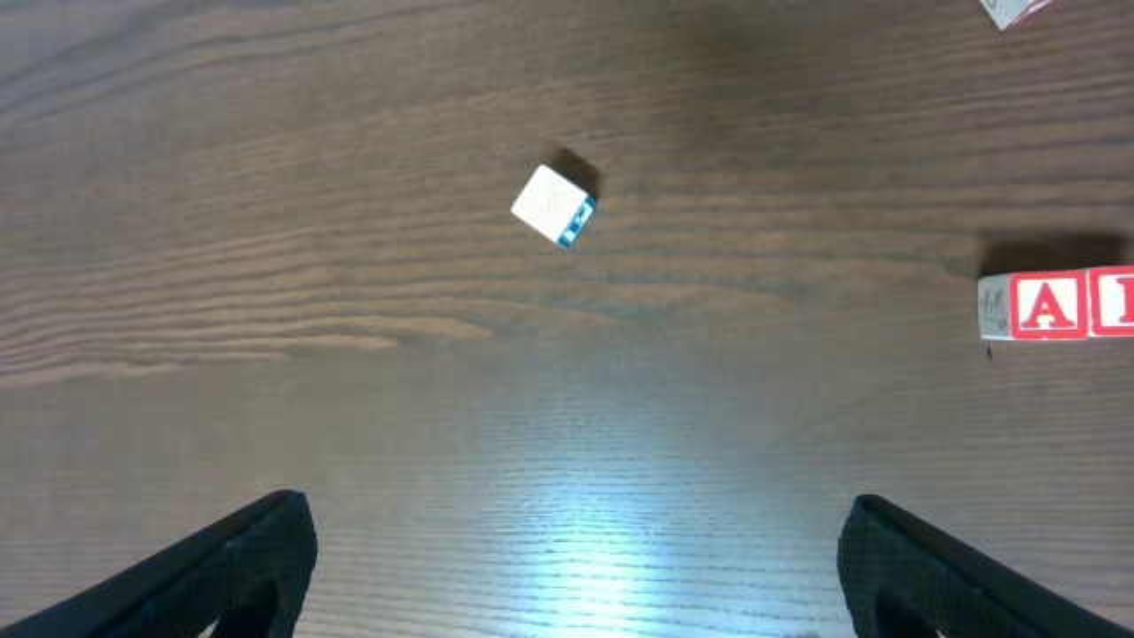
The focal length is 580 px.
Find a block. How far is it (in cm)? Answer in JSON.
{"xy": [553, 206], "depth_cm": 29.6}
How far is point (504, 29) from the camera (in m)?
0.334
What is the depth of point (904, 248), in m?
0.290
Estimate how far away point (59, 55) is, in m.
0.403
